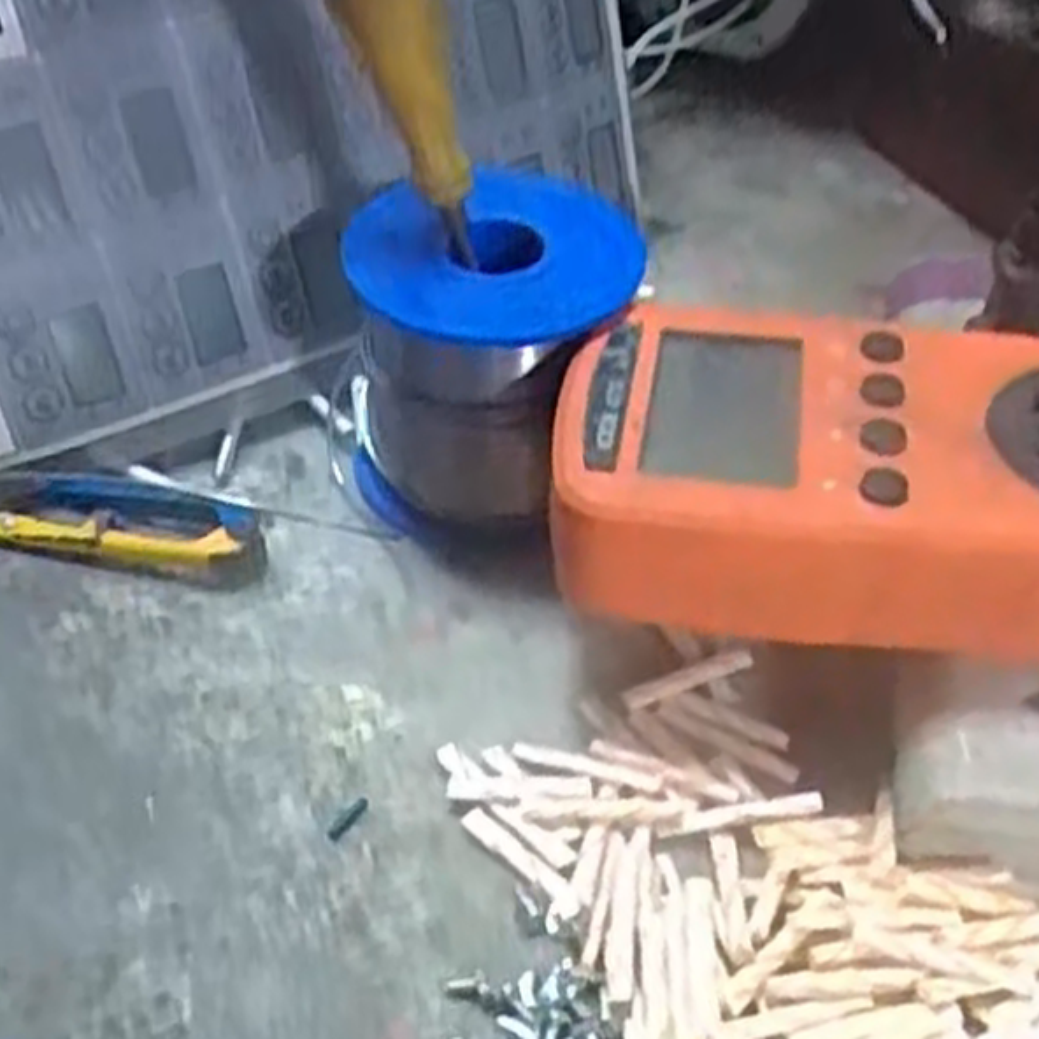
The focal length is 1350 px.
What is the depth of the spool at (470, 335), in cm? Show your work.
Edge pixels: (488, 166), (490, 546)
True span ≈ 8.9 cm
Span in pixels = sqrt((490 - 488)^2 + (546 - 166)^2) = 380 px
Depth = focal length * true span / span in pixels = 1350 * 8.9 / 380 = 31.6 cm
